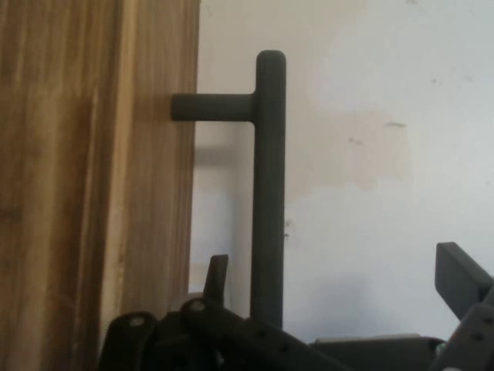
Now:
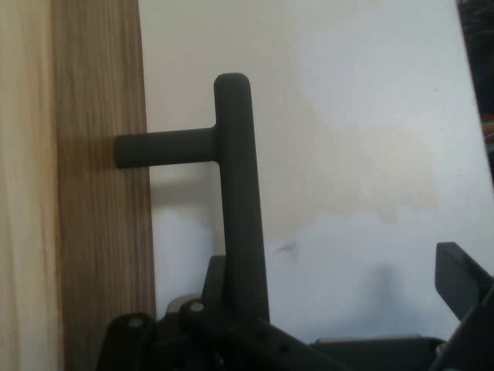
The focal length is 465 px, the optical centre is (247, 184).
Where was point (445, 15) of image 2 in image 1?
out of view
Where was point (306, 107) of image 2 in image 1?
out of view
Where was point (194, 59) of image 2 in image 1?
out of view
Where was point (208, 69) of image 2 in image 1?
out of view
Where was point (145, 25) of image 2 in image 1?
out of view
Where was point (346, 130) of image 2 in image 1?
out of view
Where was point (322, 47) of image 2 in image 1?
out of view
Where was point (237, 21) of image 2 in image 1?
out of view
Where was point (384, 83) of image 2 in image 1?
out of view
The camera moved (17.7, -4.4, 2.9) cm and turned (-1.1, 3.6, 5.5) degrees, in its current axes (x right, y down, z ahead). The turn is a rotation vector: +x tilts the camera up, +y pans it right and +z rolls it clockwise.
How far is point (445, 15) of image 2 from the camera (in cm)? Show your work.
Same point in image 1: out of view, so can't triangulate
Depth ≈ 25.7 cm
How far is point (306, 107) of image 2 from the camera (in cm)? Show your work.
Same point in image 1: out of view, so can't triangulate
Depth ≈ 25.3 cm
